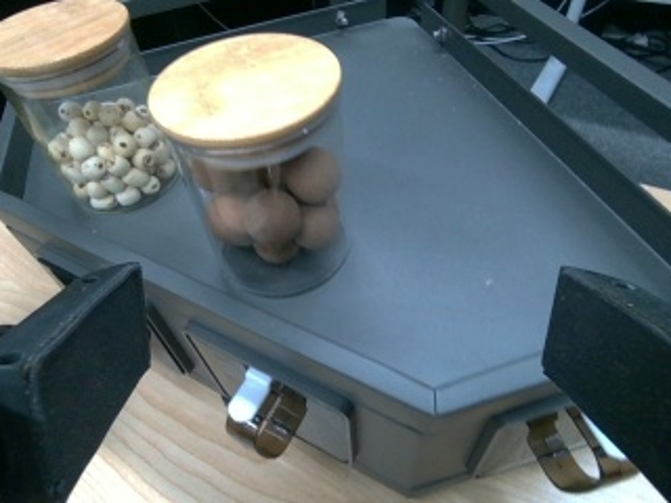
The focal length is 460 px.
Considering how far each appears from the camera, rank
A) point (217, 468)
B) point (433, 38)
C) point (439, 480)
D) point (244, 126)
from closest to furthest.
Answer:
point (244, 126)
point (439, 480)
point (217, 468)
point (433, 38)

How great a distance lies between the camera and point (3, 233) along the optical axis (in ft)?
1.344

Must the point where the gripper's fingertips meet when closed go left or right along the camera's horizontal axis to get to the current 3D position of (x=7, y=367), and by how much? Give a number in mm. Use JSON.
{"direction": "left", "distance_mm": 43}

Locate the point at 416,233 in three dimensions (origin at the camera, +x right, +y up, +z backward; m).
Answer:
(0.038, 0.008, -0.218)

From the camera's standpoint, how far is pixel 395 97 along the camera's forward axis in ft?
0.971

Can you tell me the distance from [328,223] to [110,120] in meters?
0.116

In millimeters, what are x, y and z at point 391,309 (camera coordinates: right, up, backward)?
(23, -24, -192)

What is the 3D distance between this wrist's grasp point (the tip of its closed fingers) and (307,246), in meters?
0.074

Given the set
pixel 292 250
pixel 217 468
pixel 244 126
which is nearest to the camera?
pixel 244 126

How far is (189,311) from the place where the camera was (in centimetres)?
18.7

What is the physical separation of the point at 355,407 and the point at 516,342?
0.067 m

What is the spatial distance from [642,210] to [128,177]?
0.236m

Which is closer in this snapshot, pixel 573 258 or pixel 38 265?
pixel 573 258

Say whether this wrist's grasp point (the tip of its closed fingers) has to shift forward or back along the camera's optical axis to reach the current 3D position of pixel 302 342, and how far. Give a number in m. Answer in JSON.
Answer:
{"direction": "forward", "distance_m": 0.048}

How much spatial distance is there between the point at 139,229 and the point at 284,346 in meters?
0.119

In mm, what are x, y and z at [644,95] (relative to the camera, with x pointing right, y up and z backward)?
(118, 60, -181)

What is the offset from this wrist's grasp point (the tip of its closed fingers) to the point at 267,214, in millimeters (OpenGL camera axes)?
(-26, 20, -52)

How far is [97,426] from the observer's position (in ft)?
0.240

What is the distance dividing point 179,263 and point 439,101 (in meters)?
0.186

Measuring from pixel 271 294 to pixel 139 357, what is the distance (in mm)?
108

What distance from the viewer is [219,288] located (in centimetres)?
20.6

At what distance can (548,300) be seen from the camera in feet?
0.621

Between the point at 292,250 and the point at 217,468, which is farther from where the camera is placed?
the point at 217,468

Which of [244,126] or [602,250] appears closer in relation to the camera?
[244,126]

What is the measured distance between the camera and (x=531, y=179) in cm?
23.4

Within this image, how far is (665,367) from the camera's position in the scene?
0.226 ft

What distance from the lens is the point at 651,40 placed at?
180.2 centimetres
